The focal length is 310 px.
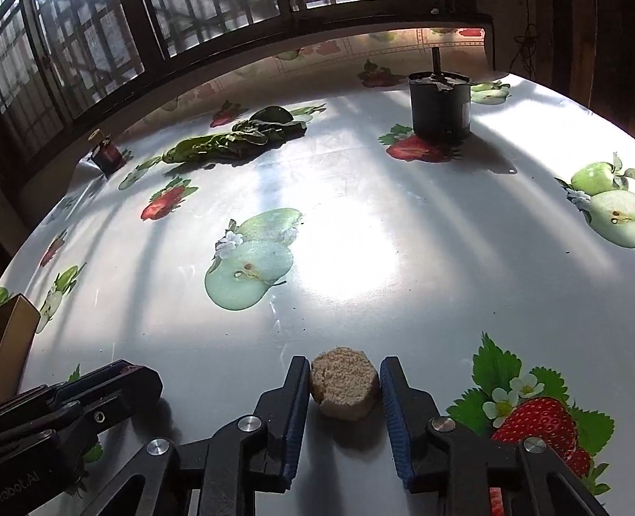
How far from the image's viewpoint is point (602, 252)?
128 mm

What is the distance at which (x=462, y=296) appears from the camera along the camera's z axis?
13.8cm

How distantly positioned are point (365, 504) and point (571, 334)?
12.0 cm

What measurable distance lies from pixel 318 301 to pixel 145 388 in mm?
98

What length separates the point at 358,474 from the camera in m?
0.095

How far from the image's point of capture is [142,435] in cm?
12.4

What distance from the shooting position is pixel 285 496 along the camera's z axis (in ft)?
0.307

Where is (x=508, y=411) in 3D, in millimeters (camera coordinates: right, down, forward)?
(75, 60, 94)

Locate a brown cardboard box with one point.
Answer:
[1,335]

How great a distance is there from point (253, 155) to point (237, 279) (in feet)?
0.600

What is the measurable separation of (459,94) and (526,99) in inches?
5.64

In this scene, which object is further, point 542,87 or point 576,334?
point 542,87

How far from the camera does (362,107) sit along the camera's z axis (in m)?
0.354

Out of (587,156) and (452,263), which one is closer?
(452,263)

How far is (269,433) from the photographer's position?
7.2 cm

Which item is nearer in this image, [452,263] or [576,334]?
[576,334]

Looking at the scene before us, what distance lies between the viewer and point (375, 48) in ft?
1.390

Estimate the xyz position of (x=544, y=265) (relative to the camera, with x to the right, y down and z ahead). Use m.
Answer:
(0.124, 0.002, 0.136)
